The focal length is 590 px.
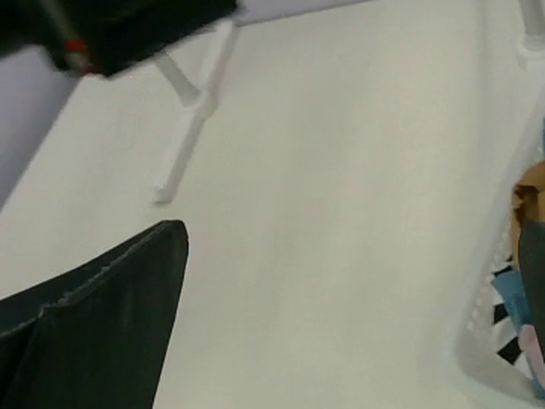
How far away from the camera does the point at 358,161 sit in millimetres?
721

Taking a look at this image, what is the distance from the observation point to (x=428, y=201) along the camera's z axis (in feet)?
2.10

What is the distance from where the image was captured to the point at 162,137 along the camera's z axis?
36.80 inches

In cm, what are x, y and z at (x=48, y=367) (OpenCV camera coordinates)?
(-3.2, 2.3, 9.1)

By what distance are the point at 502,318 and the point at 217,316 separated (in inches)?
13.28

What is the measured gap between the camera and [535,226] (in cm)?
13.4

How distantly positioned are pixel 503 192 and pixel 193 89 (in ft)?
1.80

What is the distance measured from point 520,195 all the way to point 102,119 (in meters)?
0.79

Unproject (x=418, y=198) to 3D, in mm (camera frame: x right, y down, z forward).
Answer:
(165, -6, 649)

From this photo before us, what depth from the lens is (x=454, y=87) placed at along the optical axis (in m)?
0.71

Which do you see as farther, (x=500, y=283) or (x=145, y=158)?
(x=145, y=158)

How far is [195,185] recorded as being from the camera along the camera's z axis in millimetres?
834

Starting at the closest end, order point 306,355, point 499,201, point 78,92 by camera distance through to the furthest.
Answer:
point 499,201 < point 306,355 < point 78,92

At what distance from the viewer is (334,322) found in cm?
61.3

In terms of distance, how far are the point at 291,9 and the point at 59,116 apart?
18.49 inches

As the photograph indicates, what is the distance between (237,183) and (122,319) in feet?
2.24

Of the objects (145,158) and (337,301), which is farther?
(145,158)

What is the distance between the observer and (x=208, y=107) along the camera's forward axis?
0.91 m

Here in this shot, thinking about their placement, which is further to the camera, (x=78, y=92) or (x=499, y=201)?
(x=78, y=92)

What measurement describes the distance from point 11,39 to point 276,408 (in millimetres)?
425

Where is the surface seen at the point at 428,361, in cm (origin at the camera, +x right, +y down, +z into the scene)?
(14.6, 14.7, 54.4)

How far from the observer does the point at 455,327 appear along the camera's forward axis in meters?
0.45

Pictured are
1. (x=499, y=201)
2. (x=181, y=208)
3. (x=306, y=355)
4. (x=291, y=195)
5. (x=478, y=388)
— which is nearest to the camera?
(x=478, y=388)
